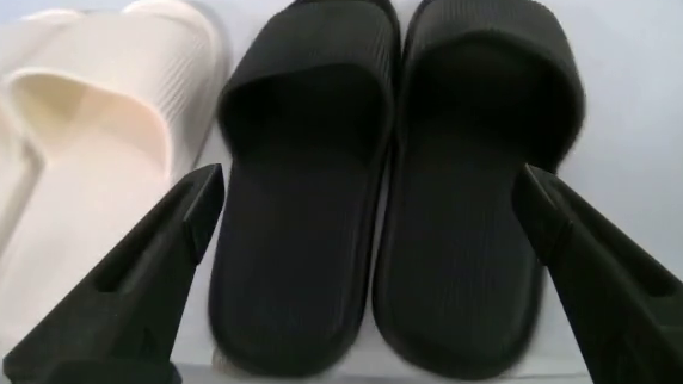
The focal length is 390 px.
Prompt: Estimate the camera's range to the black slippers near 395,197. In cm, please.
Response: 21.0

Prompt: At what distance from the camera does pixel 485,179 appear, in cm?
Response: 20.8

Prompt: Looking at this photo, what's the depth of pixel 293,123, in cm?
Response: 22.7

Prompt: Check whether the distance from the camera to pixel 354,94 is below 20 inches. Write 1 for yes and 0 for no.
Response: 1

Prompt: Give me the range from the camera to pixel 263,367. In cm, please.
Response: 18.3

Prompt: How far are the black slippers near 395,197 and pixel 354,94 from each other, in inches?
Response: 2.4

